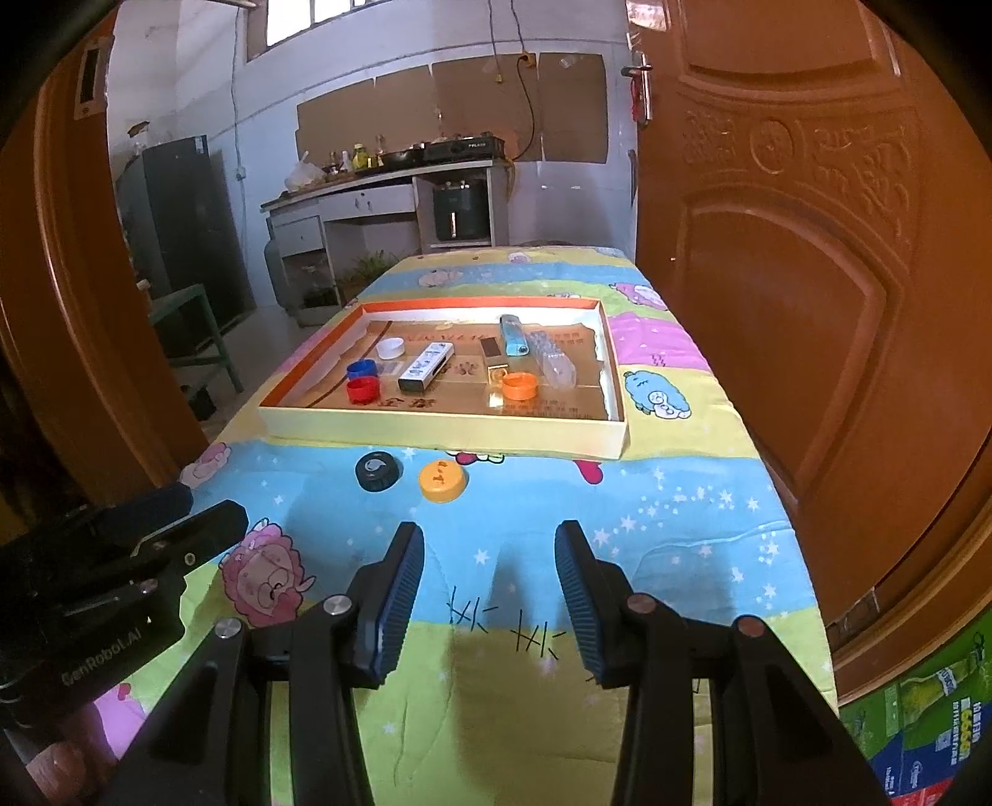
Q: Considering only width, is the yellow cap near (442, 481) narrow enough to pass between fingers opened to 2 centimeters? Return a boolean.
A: False
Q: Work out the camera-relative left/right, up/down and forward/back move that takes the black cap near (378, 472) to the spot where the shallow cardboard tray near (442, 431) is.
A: Right 4.3 centimeters; up 2.8 centimeters; forward 1.4 centimeters.
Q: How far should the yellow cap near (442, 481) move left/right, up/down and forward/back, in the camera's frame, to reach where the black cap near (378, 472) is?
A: Left 4.6 centimeters; up 0.4 centimeters; forward 1.0 centimeters.
